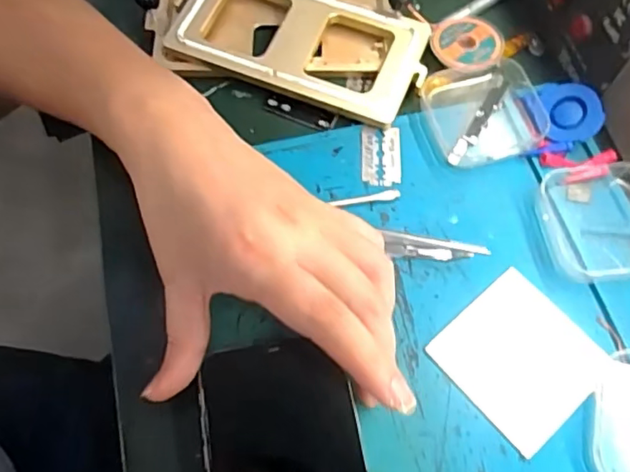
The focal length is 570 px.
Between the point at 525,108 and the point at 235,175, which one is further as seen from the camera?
the point at 525,108

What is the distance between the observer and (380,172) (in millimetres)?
335

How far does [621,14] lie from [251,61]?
20.7cm

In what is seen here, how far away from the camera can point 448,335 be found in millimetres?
289

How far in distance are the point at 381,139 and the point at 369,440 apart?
172mm

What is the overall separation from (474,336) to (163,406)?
0.158 meters

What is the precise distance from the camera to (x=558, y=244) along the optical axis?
0.311 m

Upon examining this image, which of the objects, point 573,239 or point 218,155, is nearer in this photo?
point 218,155

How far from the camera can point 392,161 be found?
0.340 metres

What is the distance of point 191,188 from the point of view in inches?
10.13

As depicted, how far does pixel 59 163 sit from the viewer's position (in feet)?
4.105

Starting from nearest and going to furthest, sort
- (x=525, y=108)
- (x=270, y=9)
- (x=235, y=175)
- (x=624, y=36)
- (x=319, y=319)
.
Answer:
1. (x=319, y=319)
2. (x=235, y=175)
3. (x=624, y=36)
4. (x=525, y=108)
5. (x=270, y=9)

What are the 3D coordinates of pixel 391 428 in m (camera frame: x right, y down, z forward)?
(0.036, 0.091, 0.269)

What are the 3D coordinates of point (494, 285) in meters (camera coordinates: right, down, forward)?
(0.094, 0.026, 0.301)

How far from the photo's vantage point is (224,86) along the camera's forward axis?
0.366 metres

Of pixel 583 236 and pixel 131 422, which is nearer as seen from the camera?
pixel 131 422

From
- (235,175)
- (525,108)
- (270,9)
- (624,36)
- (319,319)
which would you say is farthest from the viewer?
(270,9)

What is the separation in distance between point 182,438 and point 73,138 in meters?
1.140

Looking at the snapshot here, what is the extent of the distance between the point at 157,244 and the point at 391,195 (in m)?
0.132

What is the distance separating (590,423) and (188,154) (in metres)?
0.228

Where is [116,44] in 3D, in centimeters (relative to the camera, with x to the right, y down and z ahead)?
(-11.0, -10.6, 31.6)

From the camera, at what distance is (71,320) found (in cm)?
110.5

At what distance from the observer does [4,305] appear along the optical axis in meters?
1.100
